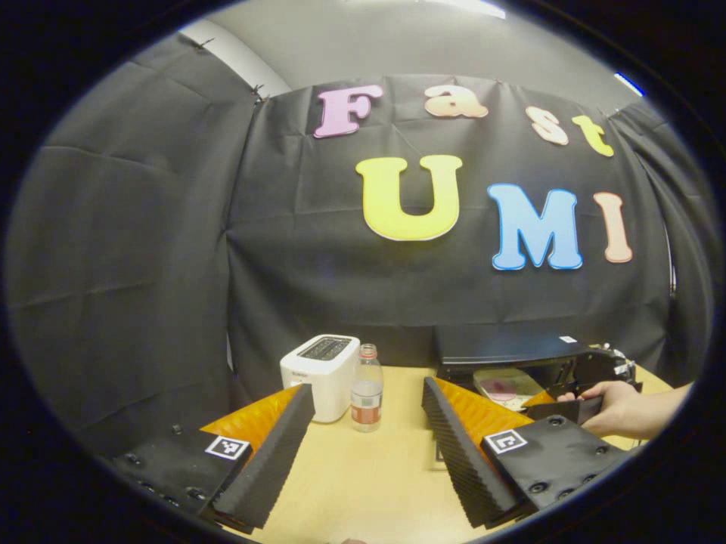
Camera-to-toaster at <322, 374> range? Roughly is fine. The camera is 43 centimetres from the toaster at <322, 374>.
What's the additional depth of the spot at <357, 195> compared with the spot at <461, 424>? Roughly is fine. The spot at <357, 195> is farther by 71 centimetres.
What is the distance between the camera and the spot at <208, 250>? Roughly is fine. About 67 centimetres.
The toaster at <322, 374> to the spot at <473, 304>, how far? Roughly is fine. Roughly 53 centimetres.
